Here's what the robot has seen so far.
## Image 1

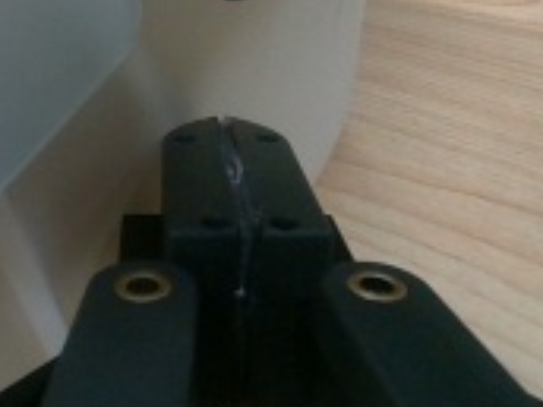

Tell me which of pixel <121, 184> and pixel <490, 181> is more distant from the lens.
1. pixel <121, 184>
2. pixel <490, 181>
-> 2
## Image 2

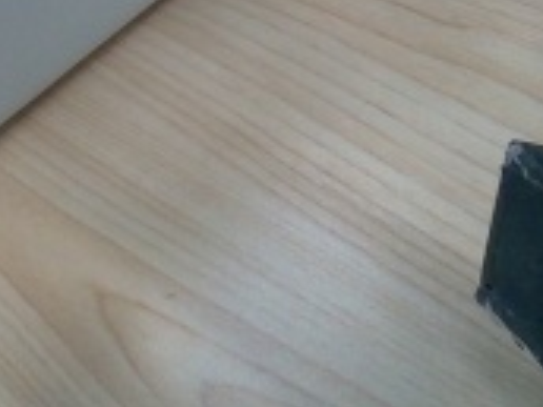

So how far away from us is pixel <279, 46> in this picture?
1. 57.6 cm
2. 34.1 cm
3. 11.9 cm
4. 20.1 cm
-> 4
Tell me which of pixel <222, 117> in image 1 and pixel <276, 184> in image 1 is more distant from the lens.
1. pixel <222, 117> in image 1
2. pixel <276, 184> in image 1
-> 1
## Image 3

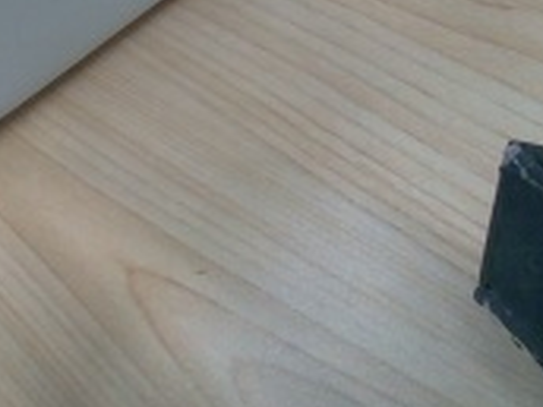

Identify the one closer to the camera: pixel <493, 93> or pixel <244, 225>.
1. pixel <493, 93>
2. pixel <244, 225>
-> 2
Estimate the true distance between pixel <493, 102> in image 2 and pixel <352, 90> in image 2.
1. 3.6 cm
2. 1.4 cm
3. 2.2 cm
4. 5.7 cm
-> 1
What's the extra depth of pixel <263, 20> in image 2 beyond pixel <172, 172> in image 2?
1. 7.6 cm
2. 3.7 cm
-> 2
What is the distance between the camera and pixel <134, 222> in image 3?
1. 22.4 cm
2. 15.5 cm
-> 2
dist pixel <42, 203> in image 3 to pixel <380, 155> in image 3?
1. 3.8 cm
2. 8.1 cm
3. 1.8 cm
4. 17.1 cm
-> 2
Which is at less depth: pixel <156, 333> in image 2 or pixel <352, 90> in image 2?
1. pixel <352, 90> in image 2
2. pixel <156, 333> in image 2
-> 2
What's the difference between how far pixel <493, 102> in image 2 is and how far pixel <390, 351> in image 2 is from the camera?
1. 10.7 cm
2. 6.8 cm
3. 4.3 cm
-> 3
